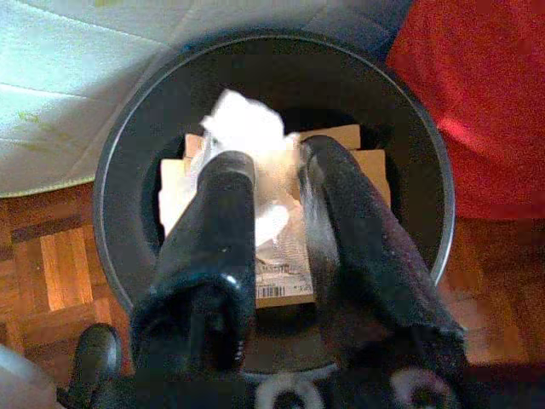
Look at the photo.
Input: Nearer to camera: the white tissue seen at <246, 127>, or the bin seen at <129, 161>?
Output: The white tissue
Input: Nearer to camera: point <43, 216>, or the cardboard seen at <357, 136>?
Output: The cardboard seen at <357, 136>
Input: Nearer to camera: point <139, 222>, or point <25, 319>?
Output: Point <139, 222>
Input: Nearer to camera: point <400, 172>, or point <93, 118>?
Output: Point <400, 172>
Input: Nearer to camera: point <87, 71>, or point <332, 209>?
Output: Point <332, 209>
Input: If you stretched a string from point <332, 209> straight to point <87, 71>, how long would it be in centimeters? Spell it out.
Output: Thirty-two centimetres
